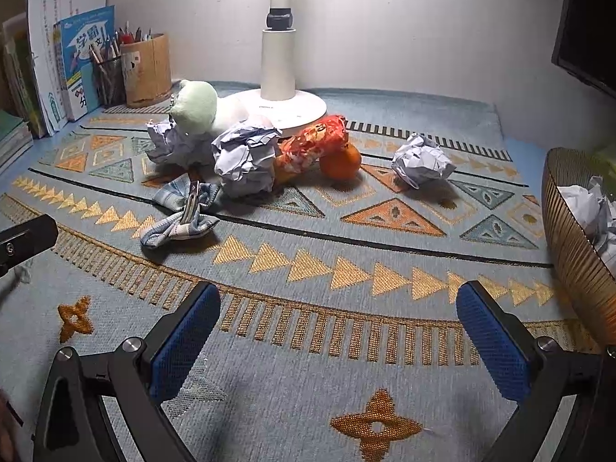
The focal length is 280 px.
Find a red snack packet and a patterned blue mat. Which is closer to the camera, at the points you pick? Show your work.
Red snack packet: at (313, 148), depth ≈ 23.5 cm
Patterned blue mat: at (334, 244), depth ≈ 20.1 cm
Compare the depths: 20.1 < 23.5
Closer to the camera: patterned blue mat
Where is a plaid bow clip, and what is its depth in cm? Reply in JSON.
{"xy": [180, 214], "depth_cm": 18.9}
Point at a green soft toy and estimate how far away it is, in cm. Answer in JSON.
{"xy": [195, 104], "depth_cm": 20.5}
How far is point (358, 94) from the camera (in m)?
0.42
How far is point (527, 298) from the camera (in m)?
0.17
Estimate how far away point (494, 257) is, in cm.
20.2
